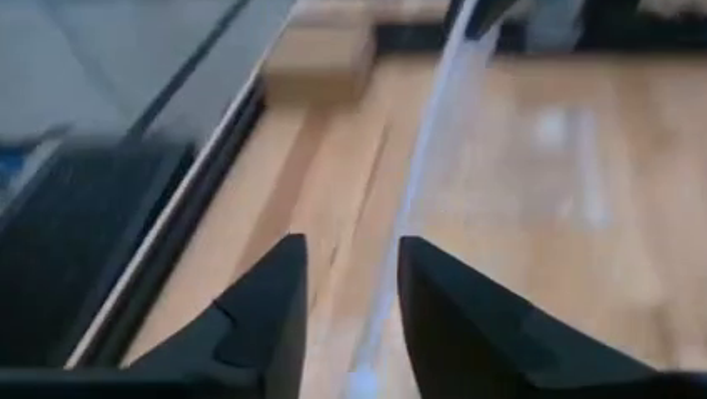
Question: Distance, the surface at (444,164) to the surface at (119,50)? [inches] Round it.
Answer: That's roughly 91 in.

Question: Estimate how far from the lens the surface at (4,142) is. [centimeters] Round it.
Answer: The depth is 187 cm.

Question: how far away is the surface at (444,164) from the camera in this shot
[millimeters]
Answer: Around 505 mm.

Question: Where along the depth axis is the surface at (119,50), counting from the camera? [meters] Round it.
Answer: 2.39 m or so.

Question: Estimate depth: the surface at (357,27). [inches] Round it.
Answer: It's about 24 in away.

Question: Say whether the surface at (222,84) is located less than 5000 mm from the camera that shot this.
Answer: yes

